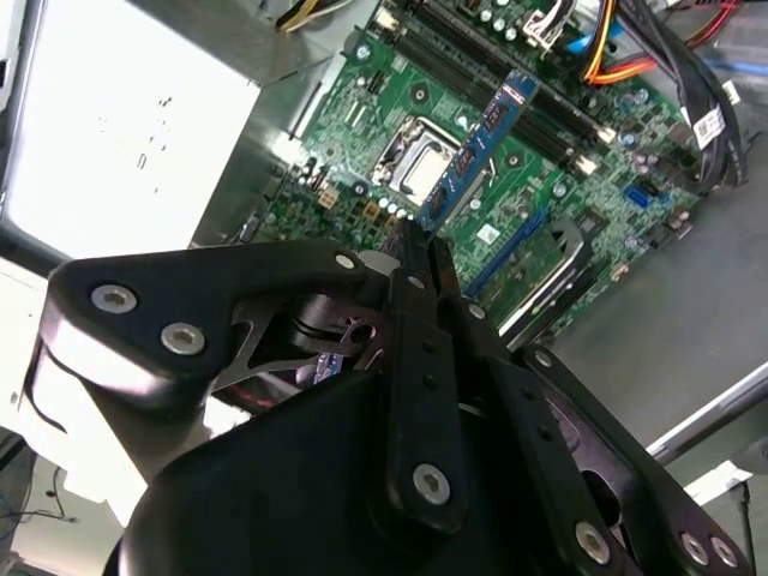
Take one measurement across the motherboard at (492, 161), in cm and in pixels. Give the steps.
True size: about 25.4 cm
Endpoints: (324, 96), (683, 235)
Size in the image = sqrt((683 - 324)^2 + (235 - 96)^2) = 385 px
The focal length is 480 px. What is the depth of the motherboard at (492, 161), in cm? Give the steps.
Distance = focal length * true size / size in the image = 480 * 25.4 / 385 = 31.7 cm
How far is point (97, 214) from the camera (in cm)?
20.3
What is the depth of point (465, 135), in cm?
31.0
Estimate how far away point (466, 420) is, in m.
0.09
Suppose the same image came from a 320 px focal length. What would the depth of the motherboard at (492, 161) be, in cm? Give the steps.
Distance = focal length * true size / size in the image = 320 * 25.4 / 385 = 21.1 cm
